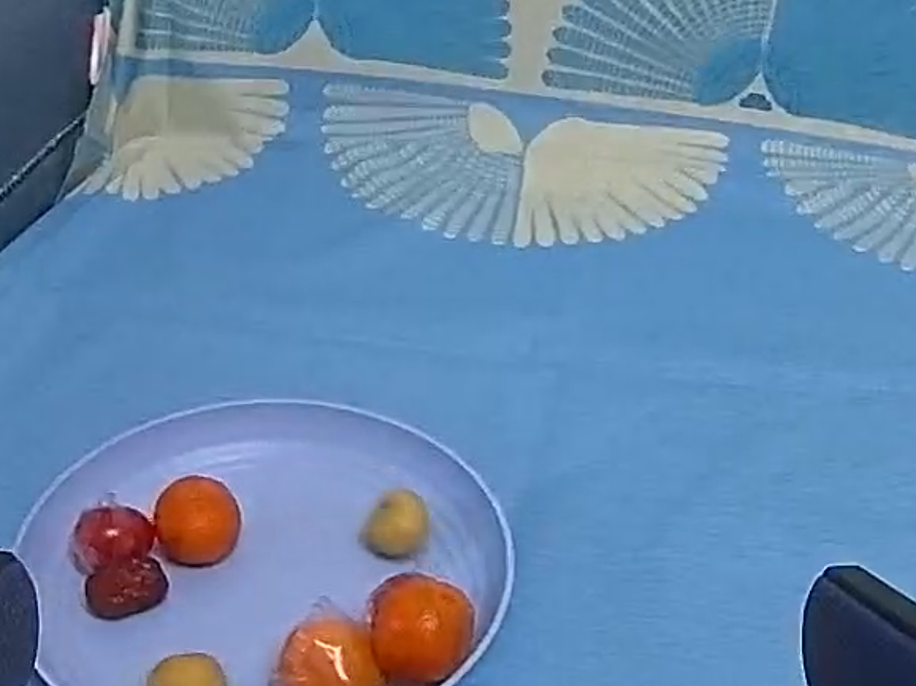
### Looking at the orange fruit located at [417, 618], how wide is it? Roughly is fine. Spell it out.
four centimetres

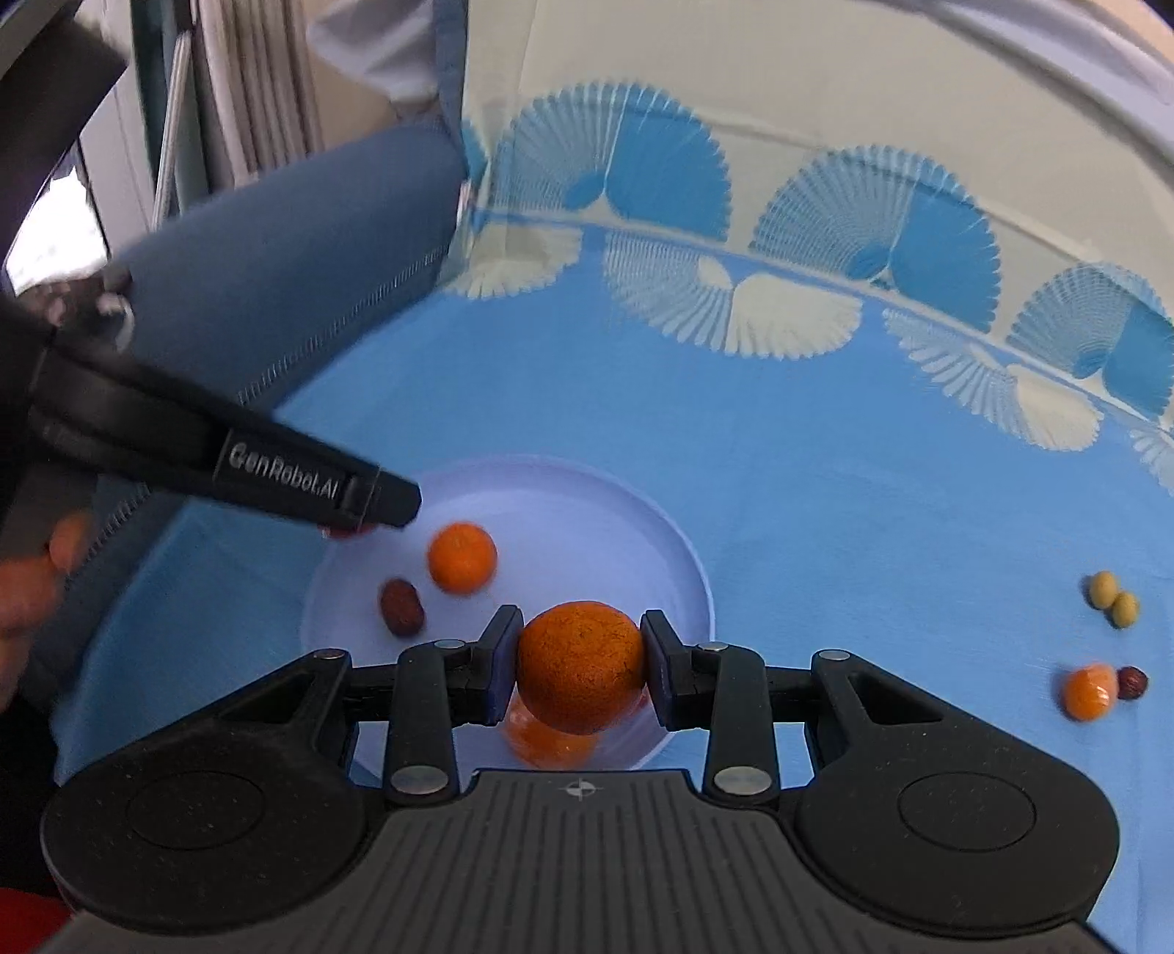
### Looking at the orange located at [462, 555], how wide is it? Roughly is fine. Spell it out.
four centimetres

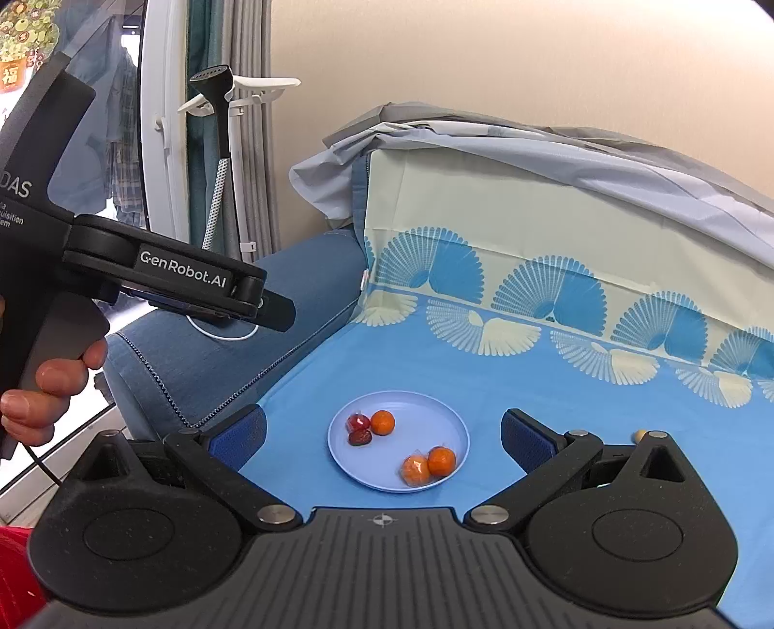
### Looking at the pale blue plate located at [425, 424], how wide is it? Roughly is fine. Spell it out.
twenty centimetres

